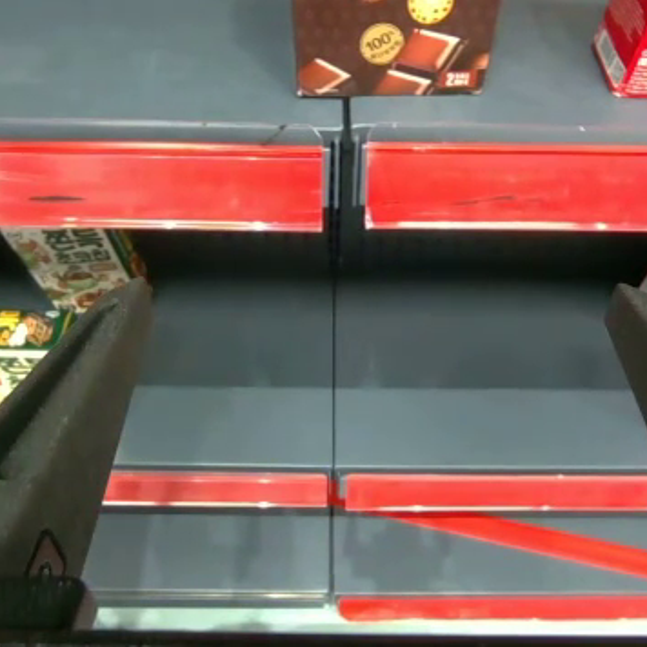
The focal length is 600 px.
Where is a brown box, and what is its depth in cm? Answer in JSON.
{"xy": [386, 44], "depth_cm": 27.1}
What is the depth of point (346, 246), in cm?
74.9
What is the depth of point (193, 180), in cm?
28.0
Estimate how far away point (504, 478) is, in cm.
62.0
